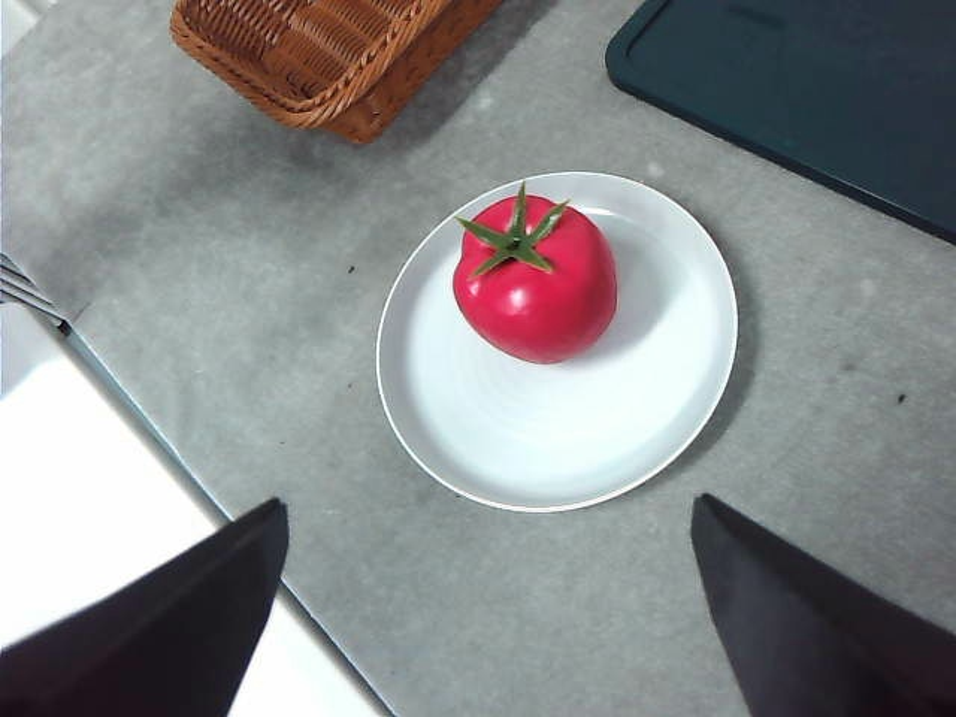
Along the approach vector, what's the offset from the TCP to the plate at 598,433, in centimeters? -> 18.9
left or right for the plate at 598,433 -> right
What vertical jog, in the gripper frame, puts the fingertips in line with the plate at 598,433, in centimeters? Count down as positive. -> 8.2
